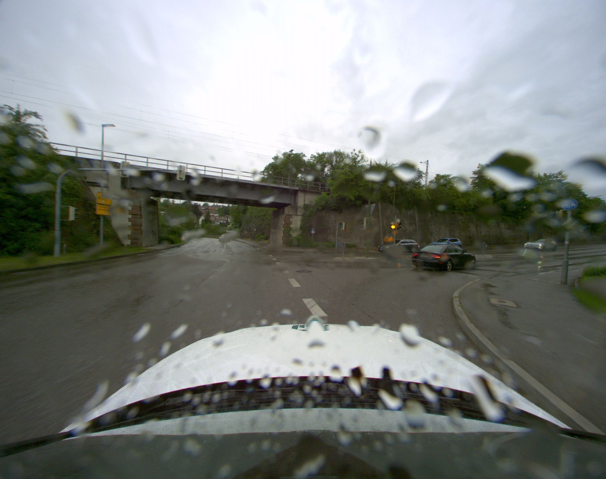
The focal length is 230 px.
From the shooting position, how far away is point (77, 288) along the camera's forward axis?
23.0ft

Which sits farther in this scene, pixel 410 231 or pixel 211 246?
pixel 211 246

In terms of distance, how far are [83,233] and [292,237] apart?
20733mm

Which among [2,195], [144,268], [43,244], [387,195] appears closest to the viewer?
[144,268]

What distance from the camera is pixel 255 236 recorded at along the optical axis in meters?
50.7

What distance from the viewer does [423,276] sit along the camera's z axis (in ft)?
32.3

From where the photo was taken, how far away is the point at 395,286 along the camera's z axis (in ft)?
24.8

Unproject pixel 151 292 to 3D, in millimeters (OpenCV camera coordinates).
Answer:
(-4444, 1537, 6481)

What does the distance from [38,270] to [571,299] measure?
20051 millimetres

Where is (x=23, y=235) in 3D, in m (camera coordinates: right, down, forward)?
(-17.63, -0.14, 14.07)

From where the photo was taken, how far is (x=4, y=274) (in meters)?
9.15

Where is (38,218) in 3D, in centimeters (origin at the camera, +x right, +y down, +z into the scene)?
(-1764, -129, 1487)

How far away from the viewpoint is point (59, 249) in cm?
1640

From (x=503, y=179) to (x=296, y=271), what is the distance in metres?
46.5

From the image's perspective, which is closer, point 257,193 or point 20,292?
point 20,292

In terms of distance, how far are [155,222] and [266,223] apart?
804 inches

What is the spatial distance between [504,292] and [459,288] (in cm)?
111

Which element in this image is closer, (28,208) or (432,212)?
(28,208)

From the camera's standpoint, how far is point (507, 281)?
8.67 meters

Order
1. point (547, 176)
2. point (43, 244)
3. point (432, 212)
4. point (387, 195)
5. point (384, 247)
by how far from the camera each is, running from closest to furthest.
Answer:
1. point (43, 244)
2. point (384, 247)
3. point (387, 195)
4. point (432, 212)
5. point (547, 176)

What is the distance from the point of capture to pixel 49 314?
4681 millimetres

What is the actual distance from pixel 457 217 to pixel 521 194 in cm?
1837

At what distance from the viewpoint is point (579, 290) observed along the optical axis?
6.74m
